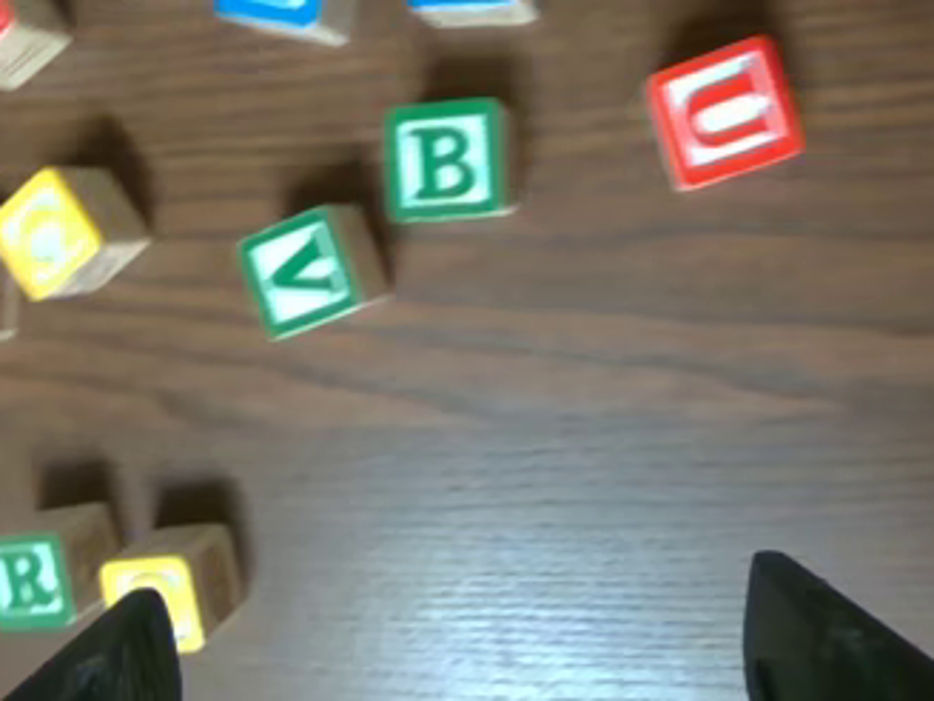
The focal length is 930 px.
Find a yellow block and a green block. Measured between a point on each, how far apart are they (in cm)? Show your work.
Yellow block: at (46, 240), depth ≈ 27.5 cm
Green block: at (445, 138), depth ≈ 24.2 cm
Gap across the image ≈ 12.1 cm
Depth gap = 27.5 - 24.2 = 3.3 cm
Straight-line distance = sqrt(gap across the image^2 + depth gap^2) = sqrt(12.1^2 + 3.3^2) = 12.5 cm
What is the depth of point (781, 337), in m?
0.257
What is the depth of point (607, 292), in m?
0.267
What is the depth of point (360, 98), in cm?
27.8
